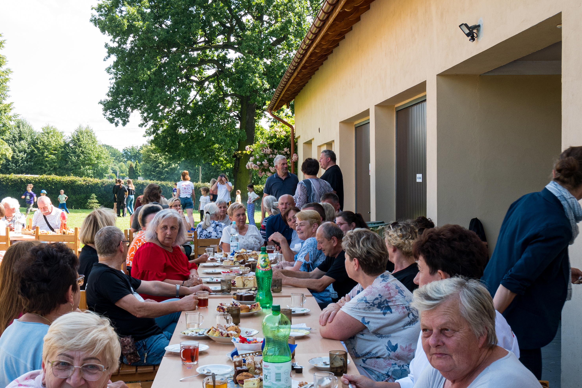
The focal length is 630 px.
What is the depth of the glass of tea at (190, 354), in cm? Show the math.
Edge pixels: (189, 340), (189, 367)
True size ≈ 13.4 cm
Size in the image = 367 − 340 = 27 px
Distance from the camera = focal length × true size ÷ size in the image = 630 × 13.4 ÷ 27 = 312.7 cm
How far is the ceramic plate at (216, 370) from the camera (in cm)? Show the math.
Edge pixels: (196, 369), (233, 369)
True size ≈ 17.8 cm
Size in the image = 233 − 196 = 37 px
Distance from the camera = focal length × true size ÷ size in the image = 630 × 17.8 ÷ 37 = 303.1 cm
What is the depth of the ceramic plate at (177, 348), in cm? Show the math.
Edge pixels: (165, 348), (209, 347)
True size ≈ 24.1 cm
Size in the image = √((209 − 165)² + (348 − 347)²) = 44 px
Distance from the camera = focal length × true size ÷ size in the image = 630 × 24.1 ÷ 44 = 345.1 cm
